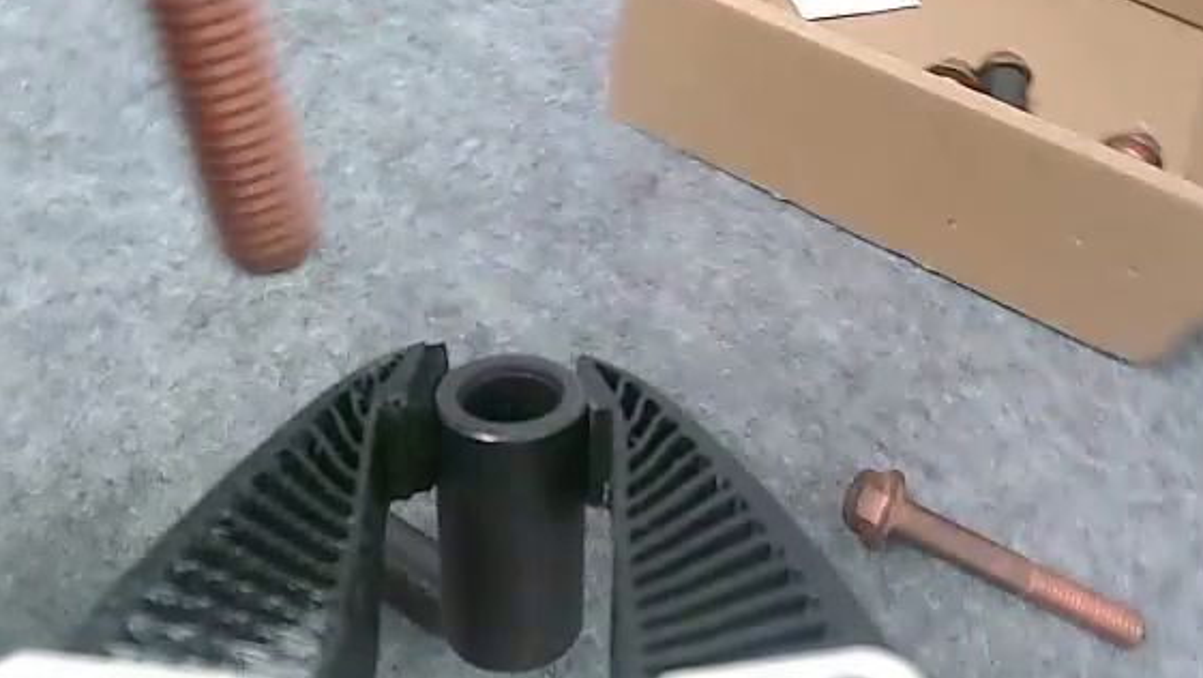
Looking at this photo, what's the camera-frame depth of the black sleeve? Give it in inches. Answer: 4.7
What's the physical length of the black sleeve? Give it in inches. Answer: 1.7
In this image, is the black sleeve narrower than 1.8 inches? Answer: Yes.
